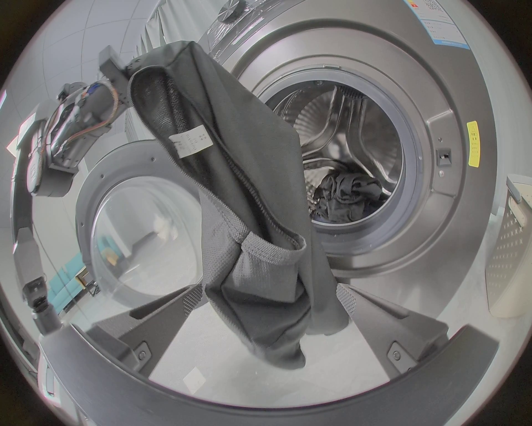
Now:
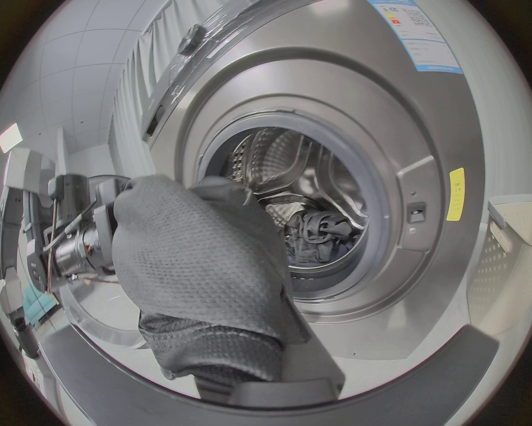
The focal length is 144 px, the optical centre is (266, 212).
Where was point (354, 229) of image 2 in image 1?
[383, 194]
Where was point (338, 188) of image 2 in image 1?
[368, 152]
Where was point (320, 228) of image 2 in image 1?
[353, 188]
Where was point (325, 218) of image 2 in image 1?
[357, 178]
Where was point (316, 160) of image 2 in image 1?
[346, 126]
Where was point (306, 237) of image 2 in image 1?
[339, 197]
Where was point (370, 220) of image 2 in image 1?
[406, 163]
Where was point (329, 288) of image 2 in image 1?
[367, 237]
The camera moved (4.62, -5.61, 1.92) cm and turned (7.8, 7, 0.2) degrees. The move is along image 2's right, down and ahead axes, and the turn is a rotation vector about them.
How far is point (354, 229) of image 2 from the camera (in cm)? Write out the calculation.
Match in image 1: (383, 194)
Lens distortion: too large to triangulate
Depth by eye ≈ 40.2 cm
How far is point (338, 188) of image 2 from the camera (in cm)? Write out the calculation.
Match in image 1: (368, 152)
Lens distortion: too large to triangulate
Depth by eye ≈ 41.7 cm
